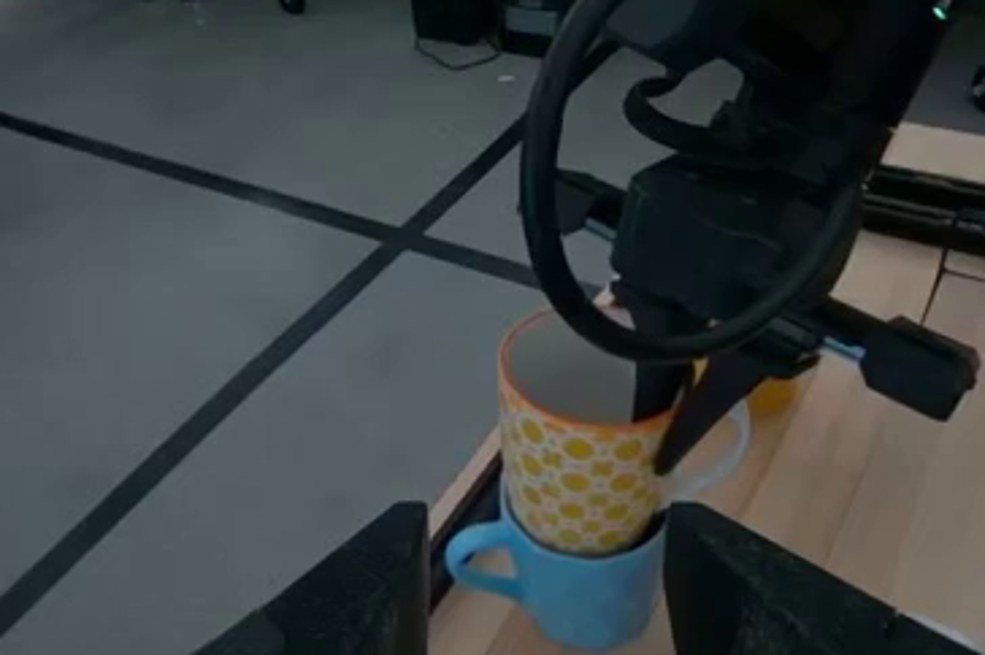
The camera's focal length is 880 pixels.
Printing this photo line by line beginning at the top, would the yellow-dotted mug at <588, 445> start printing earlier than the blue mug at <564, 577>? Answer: yes
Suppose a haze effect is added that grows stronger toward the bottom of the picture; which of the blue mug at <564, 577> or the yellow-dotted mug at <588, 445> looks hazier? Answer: the blue mug
